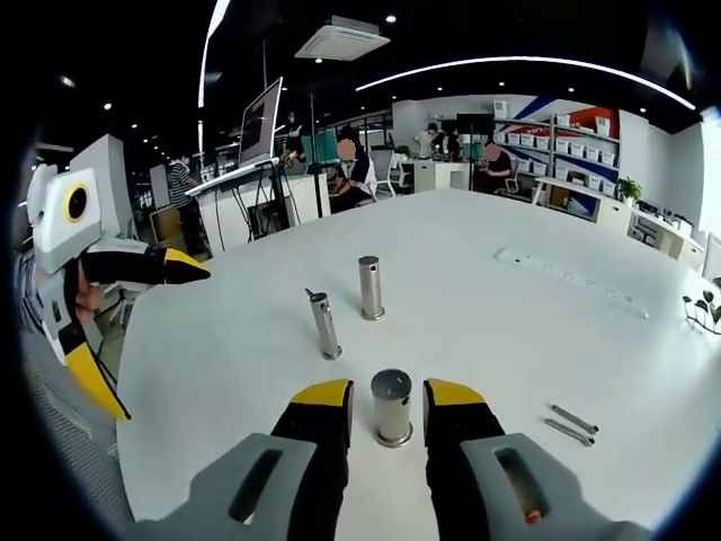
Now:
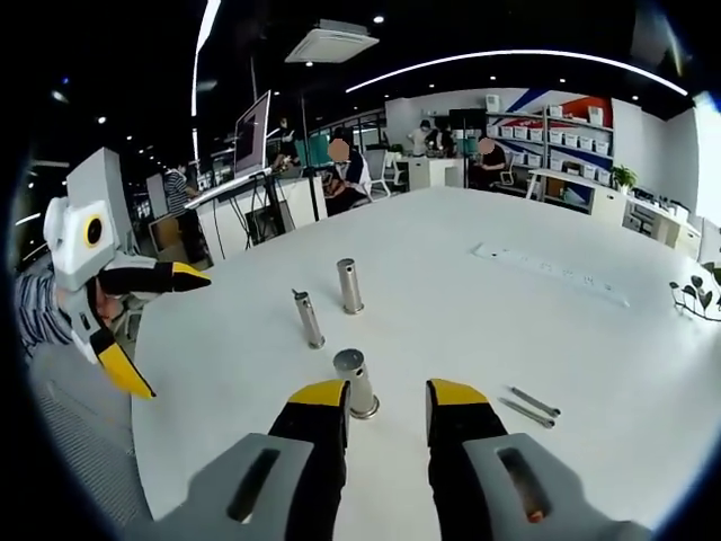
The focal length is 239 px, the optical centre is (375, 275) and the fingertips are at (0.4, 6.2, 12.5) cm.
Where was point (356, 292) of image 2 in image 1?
[377, 295]
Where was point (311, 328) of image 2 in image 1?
[327, 336]
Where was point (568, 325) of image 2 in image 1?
[595, 336]
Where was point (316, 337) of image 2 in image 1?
[331, 346]
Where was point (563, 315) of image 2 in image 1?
[590, 326]
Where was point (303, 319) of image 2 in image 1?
[318, 325]
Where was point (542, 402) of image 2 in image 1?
[581, 420]
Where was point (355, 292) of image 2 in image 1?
[376, 295]
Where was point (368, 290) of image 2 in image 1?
[386, 293]
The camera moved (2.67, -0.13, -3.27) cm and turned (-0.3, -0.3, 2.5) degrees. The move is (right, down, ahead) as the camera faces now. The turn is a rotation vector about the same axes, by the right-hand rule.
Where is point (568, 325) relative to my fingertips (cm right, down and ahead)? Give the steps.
In image 1: (595, 336)
Lens distortion: too large to triangulate
Depth by eye ≈ 21.0 cm
Right of the camera ≈ 22.9 cm
Down from the camera ≈ 5.8 cm
From the fingertips = (right, down, depth) − fingertips = (22.9, 5.8, 21.0) − (0.4, 6.2, 12.5) = (22.5, -0.4, 8.5) cm
Between the fingers? no
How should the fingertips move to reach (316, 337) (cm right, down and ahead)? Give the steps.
In image 1: (331, 346)
Lens distortion: too large to triangulate
Depth by eye ≈ 23.0 cm
Right of the camera ≈ -6.0 cm
Down from the camera ≈ 6.2 cm
From the fingertips = (right, down, depth) − fingertips = (-6.0, 6.2, 23.0) − (0.4, 6.2, 12.5) = (-6.4, 0.0, 10.5) cm
Between the fingers? no
